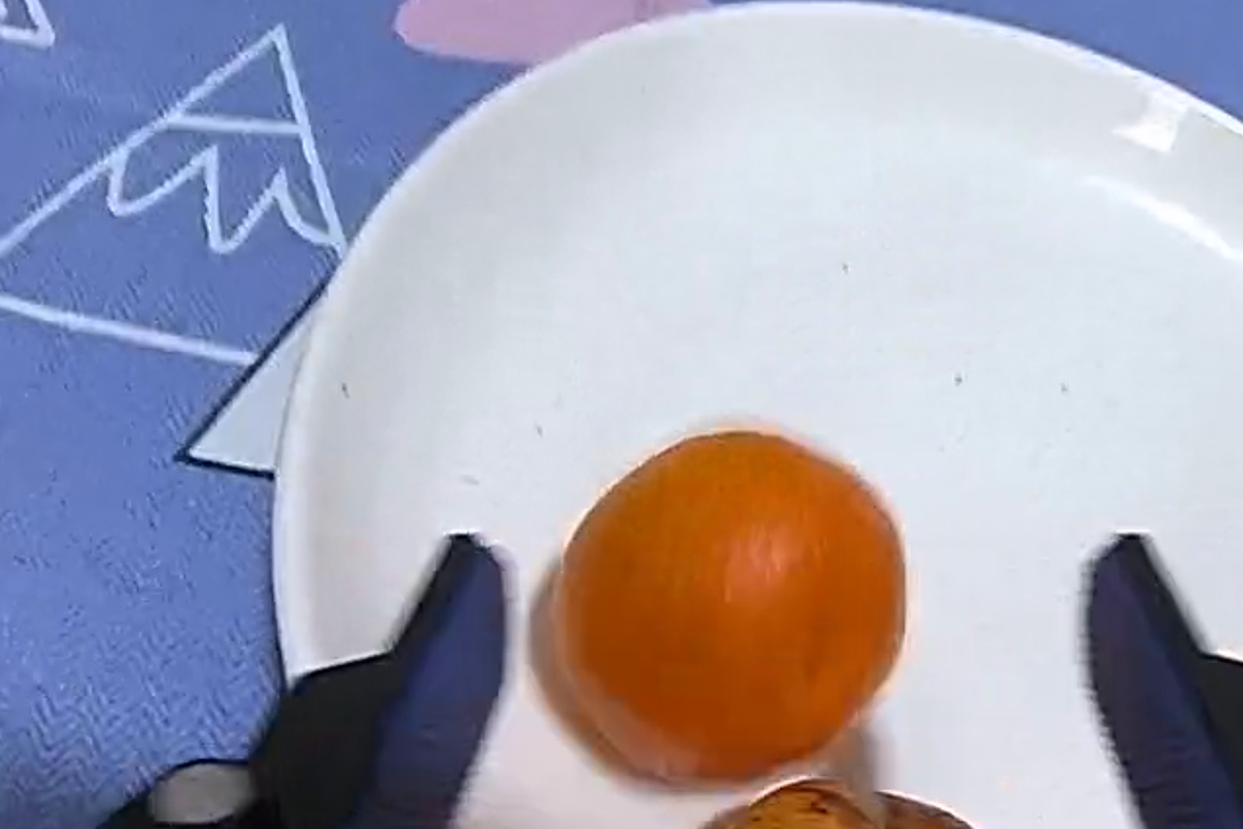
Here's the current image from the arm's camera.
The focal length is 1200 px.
**Suppose the photo fades out column by column, beginning on the left. Is the white plate at (1011,276) gone before the middle of the picture?**
no

**Facing the same way as the lens, would the white plate at (1011,276) be off to your left or right?**
right

